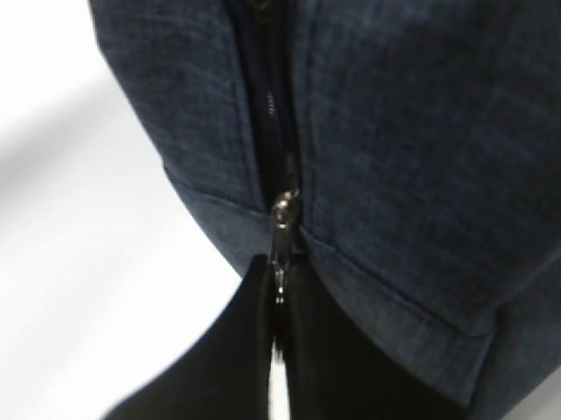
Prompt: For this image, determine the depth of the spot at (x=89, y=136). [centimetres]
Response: 28.1 cm

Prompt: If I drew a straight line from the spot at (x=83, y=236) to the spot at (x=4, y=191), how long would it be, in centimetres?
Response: 7.6 cm

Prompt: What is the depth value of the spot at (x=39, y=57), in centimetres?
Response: 35.4 cm

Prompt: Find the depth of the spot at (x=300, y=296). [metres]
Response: 0.093 m

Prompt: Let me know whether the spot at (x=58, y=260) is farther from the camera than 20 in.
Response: nope

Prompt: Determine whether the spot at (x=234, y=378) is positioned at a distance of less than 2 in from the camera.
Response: nope

